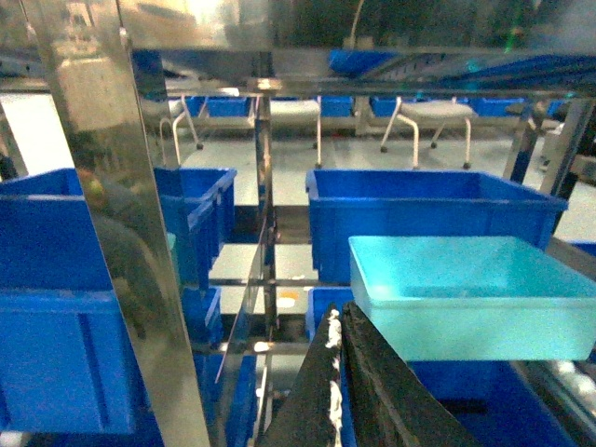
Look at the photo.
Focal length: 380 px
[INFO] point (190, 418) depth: 10.6 in
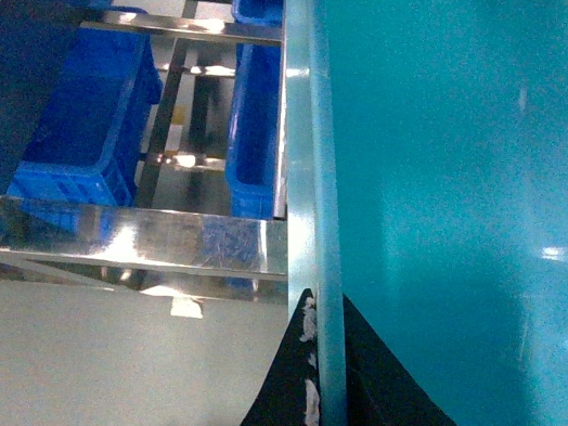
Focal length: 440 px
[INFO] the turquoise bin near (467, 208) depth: 7.6 in
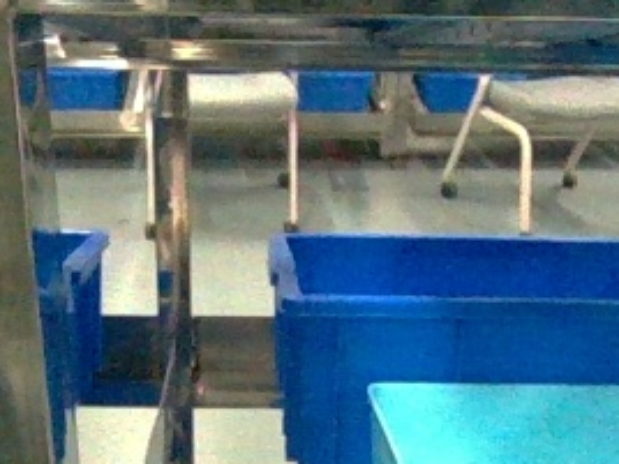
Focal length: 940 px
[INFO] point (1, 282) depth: 9.6 in
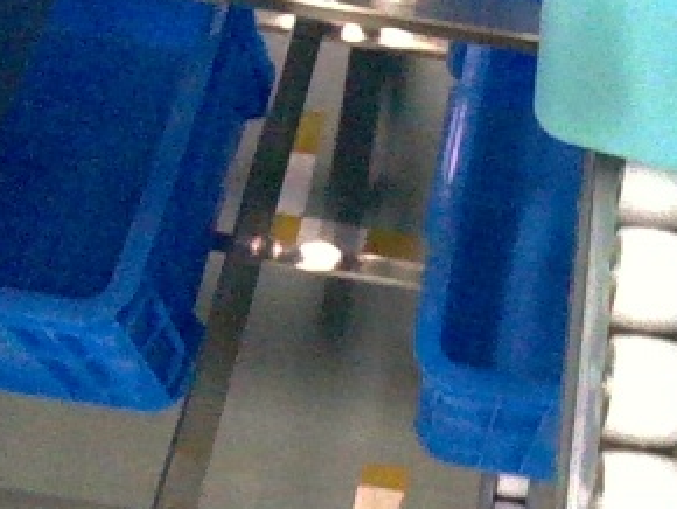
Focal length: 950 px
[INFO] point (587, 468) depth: 9.7 in
